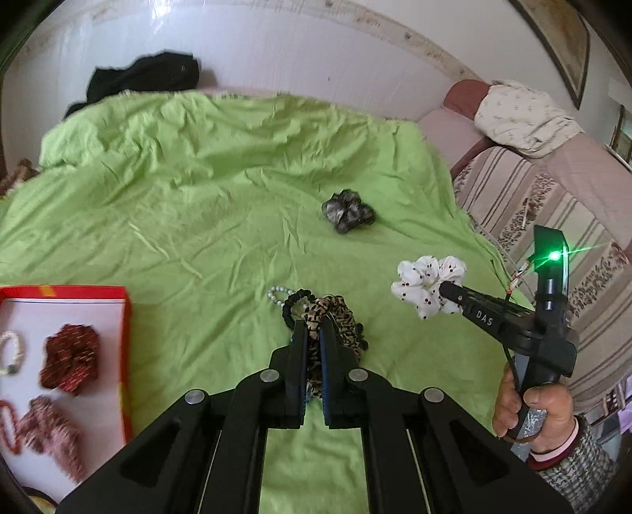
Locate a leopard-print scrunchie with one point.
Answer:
[336, 316]

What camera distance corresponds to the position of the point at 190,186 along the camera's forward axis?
0.42m

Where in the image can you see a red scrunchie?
(71,362)

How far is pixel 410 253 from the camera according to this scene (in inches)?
17.96

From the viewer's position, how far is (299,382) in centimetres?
7.7

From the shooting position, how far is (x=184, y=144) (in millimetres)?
391

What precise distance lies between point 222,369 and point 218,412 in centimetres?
18.3

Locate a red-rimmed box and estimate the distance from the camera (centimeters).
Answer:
(127, 316), 21.2 centimeters

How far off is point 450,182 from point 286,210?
51.6cm

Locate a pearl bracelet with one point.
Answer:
(277, 295)

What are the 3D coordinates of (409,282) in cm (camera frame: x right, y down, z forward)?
(10.7, 2.0, 25.8)

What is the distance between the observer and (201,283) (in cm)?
28.9

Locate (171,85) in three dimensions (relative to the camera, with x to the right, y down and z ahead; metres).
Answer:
(-0.361, -0.453, 0.411)

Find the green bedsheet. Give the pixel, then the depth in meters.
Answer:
(198,190), 0.404 meters

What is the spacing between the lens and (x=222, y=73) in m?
0.54

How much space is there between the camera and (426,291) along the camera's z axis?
0.25 meters

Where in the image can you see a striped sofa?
(553, 222)

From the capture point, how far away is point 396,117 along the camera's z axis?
77.6 centimetres

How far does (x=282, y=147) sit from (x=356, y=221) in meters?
0.22

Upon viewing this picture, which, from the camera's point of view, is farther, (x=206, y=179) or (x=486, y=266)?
(x=486, y=266)

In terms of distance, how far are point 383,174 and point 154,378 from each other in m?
0.58

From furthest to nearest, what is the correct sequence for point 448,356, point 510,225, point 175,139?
point 510,225 > point 175,139 > point 448,356
